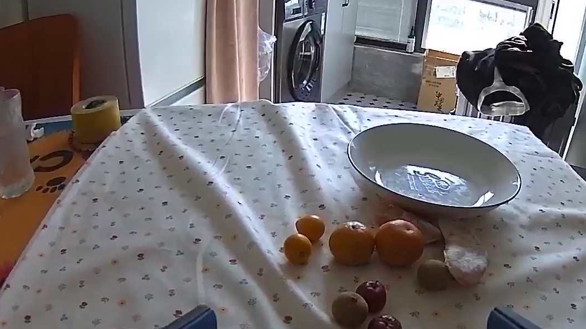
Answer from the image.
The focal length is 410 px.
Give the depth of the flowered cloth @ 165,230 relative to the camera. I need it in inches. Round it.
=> Approx. 15 in.
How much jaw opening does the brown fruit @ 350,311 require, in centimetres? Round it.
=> Approx. 3 cm.
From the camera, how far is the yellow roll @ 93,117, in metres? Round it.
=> Approx. 0.51 m.
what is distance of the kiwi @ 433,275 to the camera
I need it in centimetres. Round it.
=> Approx. 34 cm.
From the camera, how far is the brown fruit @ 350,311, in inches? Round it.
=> Approx. 12 in.
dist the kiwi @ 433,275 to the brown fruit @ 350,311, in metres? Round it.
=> Approx. 0.08 m.
